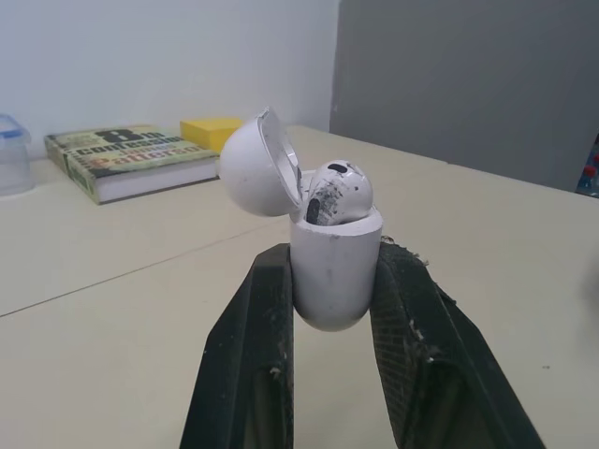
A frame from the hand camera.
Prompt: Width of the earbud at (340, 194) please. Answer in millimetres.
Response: 13 millimetres

